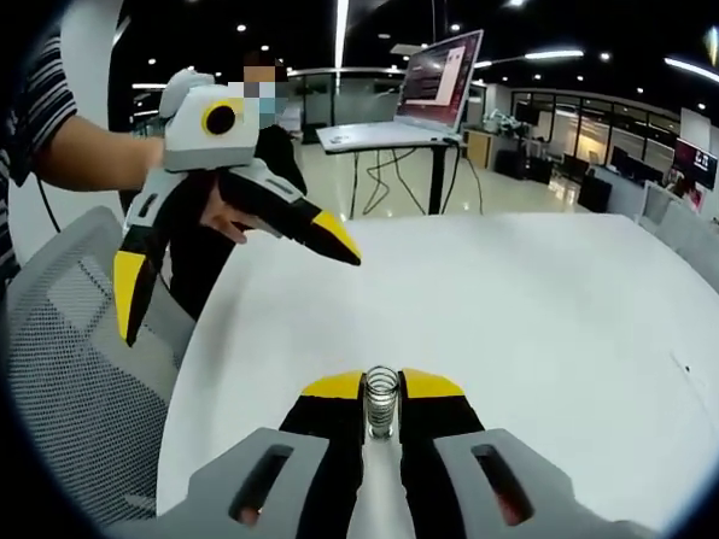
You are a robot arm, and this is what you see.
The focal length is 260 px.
Say the depth of the laptop at <442, 74>. -> 42.3 cm
Is the camera more than 20 cm away from the spring at <384, 400>? -> nope
Depth reading at pixel <311, 112>? -> 440.9 cm
i need the depth for pixel <461, 392> -> 8.0 cm
